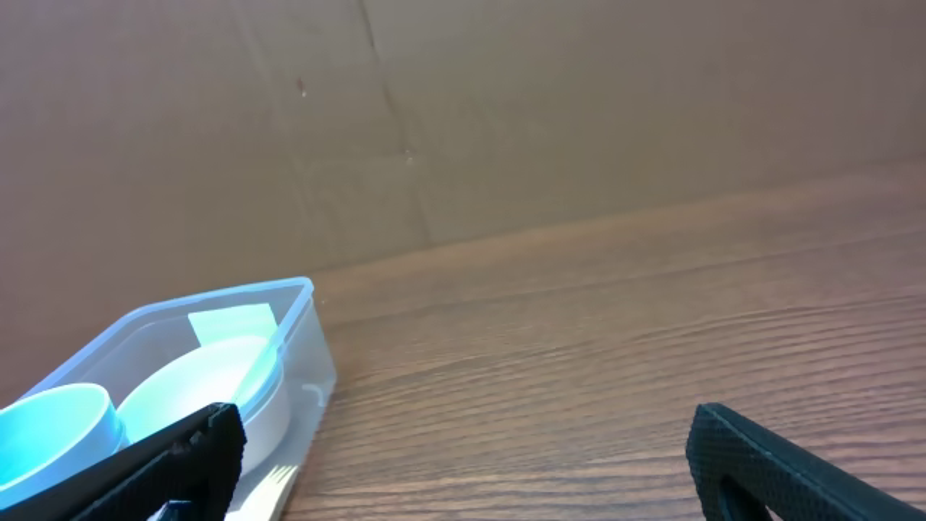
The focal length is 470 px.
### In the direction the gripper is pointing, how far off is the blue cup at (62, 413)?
approx. 13 cm

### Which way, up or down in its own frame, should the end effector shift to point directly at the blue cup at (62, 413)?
down

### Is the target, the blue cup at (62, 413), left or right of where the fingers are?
left

